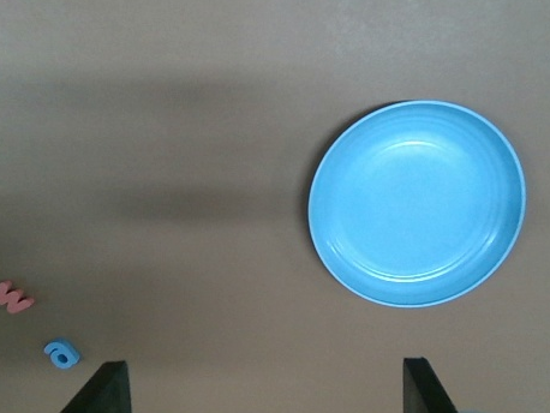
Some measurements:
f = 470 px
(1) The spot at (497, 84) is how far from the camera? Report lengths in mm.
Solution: 403 mm.
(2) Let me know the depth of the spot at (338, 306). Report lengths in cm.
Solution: 47.5 cm.
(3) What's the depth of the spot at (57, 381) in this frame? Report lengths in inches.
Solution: 20.3 in.
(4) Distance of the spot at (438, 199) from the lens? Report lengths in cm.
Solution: 43.1 cm.
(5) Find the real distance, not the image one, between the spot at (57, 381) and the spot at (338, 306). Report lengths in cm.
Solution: 31.5 cm.
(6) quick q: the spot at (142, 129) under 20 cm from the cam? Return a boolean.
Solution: False
